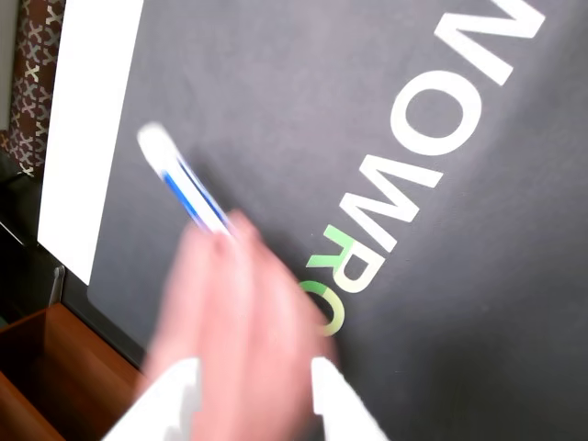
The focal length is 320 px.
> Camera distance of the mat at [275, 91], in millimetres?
191
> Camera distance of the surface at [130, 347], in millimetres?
1530
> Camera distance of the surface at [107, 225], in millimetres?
283
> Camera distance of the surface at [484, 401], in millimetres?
183
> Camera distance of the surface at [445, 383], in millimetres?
190
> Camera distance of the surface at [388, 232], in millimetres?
182
